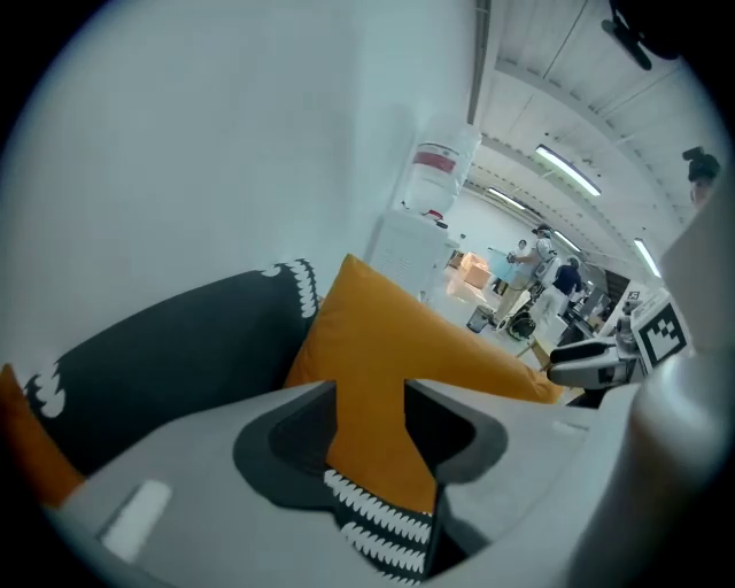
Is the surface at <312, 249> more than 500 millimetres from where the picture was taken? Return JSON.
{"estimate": false}
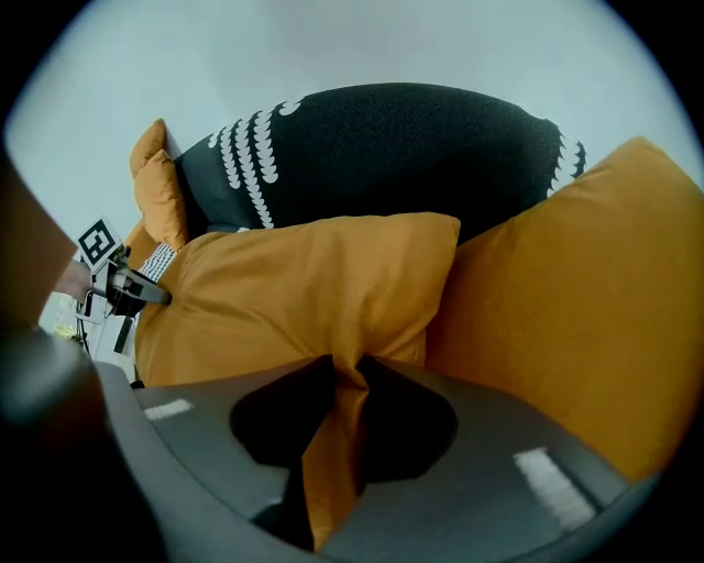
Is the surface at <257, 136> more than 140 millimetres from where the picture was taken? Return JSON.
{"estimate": true}
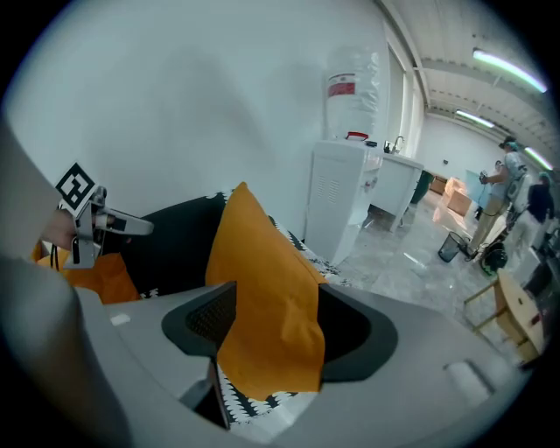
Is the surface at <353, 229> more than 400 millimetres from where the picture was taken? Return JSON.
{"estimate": true}
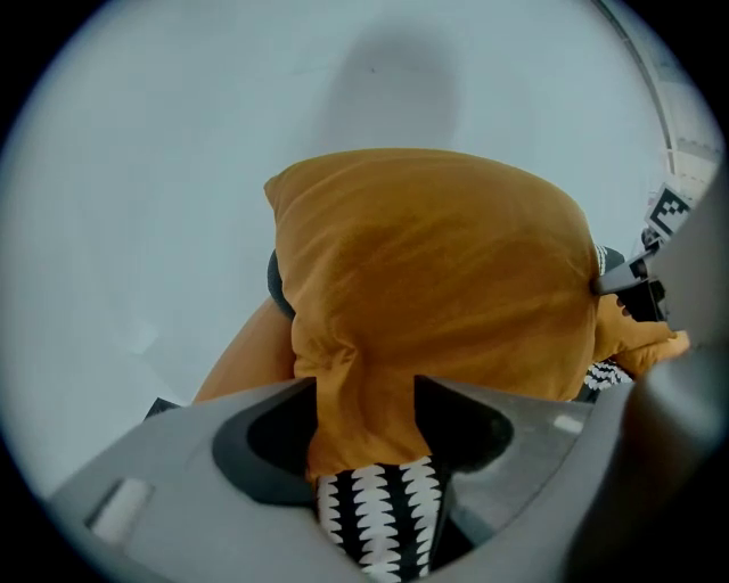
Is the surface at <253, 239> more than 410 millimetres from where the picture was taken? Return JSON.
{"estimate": false}
